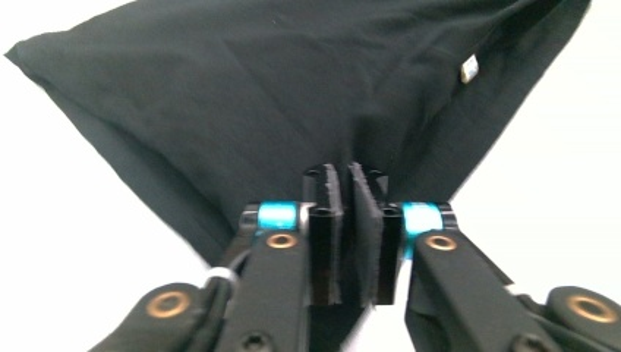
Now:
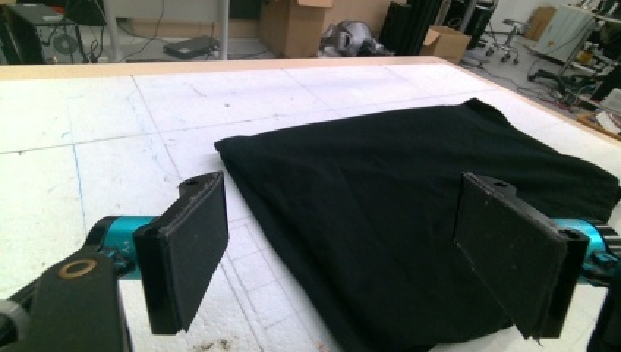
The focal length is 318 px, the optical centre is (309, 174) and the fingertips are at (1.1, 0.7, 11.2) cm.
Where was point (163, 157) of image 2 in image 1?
out of view
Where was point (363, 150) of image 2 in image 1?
[256, 9]
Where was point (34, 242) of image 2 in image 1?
out of view
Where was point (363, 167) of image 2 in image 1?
[260, 34]
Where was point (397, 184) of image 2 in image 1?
[314, 45]
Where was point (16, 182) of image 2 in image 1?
out of view
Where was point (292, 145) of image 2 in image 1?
[137, 27]
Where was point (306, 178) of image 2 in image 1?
[167, 71]
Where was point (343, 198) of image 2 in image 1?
[234, 86]
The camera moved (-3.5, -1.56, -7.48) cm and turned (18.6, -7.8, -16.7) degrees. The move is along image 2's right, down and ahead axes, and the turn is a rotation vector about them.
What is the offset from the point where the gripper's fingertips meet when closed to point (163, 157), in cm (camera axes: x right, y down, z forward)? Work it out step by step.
Same point in image 1: out of view, so can't triangulate
Depth ≈ 26.1 cm
Right of the camera = (x − centre x) × depth / focal length = (163 − 309) × 26.1 / 318 = -12.0 cm
Down from the camera = (y − centre y) × depth / focal length = (157 − 174) × 26.1 / 318 = -1.4 cm
From the fingertips = (right, down, depth) − fingertips = (-12.0, -1.4, 26.1) − (1.1, 0.7, 11.2) = (-13.1, -2.1, 14.9) cm
Would closing now pinch that exact spot? no
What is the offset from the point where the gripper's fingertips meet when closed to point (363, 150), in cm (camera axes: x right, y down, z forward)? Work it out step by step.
Same point in image 1: (256, 9)
Lens distortion: small
Without the rotation = (256, 9) rotated by (-18.6, 7.8, 16.7) degrees = (333, 123)
Parallax in x = 333 − 363 = -30 px
Pixels from centre = 333 − 309 = 24 px
Depth = (focal length × move right − pixels from centre × move ahead) / parallax = (318 × (-3.5) − 24 × (-7.48)) / (-30) = (-1113 − (-179.52)) / (-30) = -933.48 / (-30) = 31.1 cm
Right of the camera = (x − centre x) × depth / focal length = (363 − 309) × 31.1 / 318 = 5.3 cm
Down from the camera = (y − centre y) × depth / focal length = (150 − 174) × 31.1 / 318 = -2.3 cm
From the fingertips = (right, down, depth) − fingertips = (5.3, -2.3, 31.1) − (1.1, 0.7, 11.2) = (4.2, -3.0, 19.9) cm
Would closing now pinch that exact spot? no
